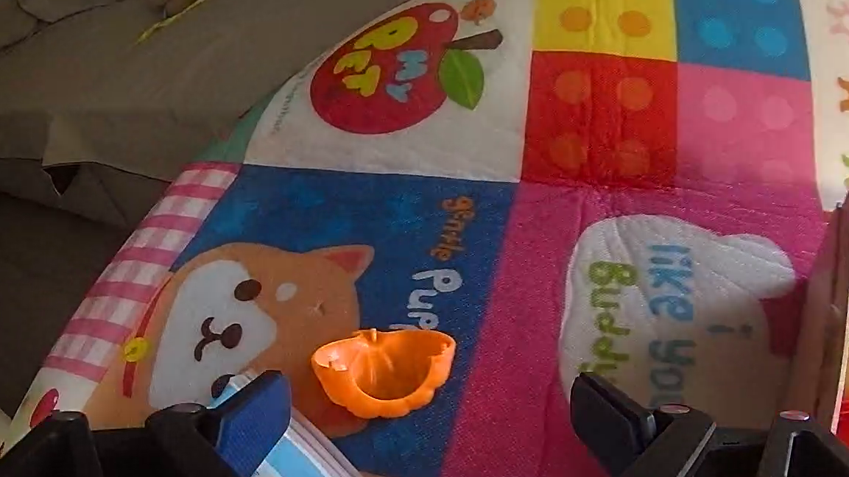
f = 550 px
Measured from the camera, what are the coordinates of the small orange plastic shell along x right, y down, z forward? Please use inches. (-0.7, 2.1, 8.9)
